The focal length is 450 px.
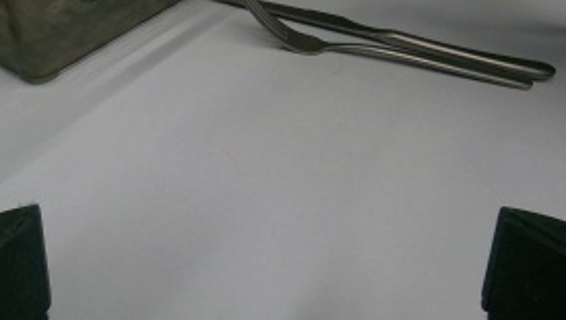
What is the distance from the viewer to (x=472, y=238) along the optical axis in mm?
204

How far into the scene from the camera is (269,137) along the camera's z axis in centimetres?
22.3

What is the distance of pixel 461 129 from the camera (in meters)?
0.26

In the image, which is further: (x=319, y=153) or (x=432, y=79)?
(x=432, y=79)

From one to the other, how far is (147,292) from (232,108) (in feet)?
0.37

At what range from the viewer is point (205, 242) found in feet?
0.56

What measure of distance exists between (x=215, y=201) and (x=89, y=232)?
0.05 m

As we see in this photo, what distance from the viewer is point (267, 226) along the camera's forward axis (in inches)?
7.23

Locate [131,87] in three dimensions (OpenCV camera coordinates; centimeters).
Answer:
(-7.9, -3.7, 22.7)

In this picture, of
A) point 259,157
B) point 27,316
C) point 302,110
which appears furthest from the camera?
point 302,110

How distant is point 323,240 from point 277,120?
74mm

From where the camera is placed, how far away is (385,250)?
18.8cm

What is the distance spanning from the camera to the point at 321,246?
18.3cm

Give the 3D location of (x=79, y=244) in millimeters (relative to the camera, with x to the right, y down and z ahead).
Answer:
(-76, 31, 157)

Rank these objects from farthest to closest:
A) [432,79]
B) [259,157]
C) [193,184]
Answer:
[432,79]
[259,157]
[193,184]

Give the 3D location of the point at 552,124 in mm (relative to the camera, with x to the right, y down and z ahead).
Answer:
(154, -19, 282)

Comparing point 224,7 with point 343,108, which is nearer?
point 343,108

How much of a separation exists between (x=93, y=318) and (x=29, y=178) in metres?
0.07

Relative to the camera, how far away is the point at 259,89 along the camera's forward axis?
248mm

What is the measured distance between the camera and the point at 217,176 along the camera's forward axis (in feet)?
0.65

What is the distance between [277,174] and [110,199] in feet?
0.24

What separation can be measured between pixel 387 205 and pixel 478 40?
0.19m

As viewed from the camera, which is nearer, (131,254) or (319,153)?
(131,254)
